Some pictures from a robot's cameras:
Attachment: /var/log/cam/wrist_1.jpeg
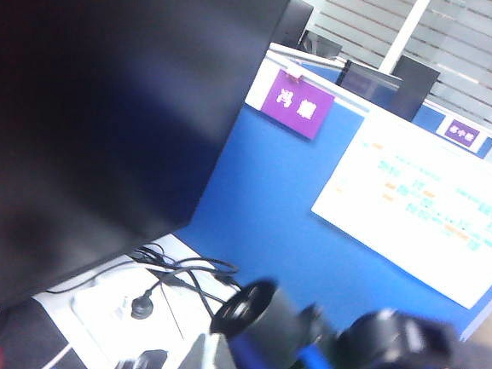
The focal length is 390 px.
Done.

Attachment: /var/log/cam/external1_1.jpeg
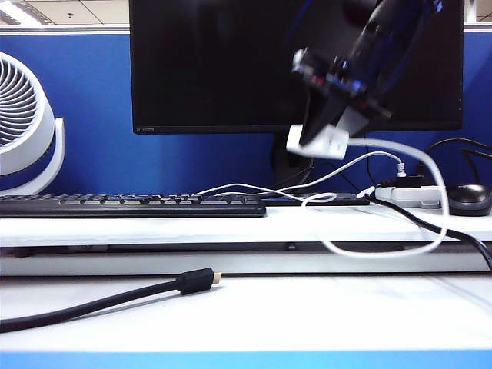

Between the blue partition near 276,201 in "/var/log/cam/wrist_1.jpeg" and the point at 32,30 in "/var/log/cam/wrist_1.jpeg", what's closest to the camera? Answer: The closer one is the point at 32,30 in "/var/log/cam/wrist_1.jpeg".
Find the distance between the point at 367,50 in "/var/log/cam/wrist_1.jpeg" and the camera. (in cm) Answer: Roughly 127.7 cm from the viewpoint.
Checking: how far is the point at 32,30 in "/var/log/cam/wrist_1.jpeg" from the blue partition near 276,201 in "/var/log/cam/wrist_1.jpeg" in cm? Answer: Estimated: 44.2 cm.
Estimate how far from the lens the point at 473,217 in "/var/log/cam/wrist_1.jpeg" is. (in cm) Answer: Roughly 49.9 cm from the viewpoint.
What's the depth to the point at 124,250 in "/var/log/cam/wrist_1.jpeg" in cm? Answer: It's roughly 48.5 cm from the lens.
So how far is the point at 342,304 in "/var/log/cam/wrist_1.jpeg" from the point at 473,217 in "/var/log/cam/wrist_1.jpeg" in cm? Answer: I'd say 23.0 cm.
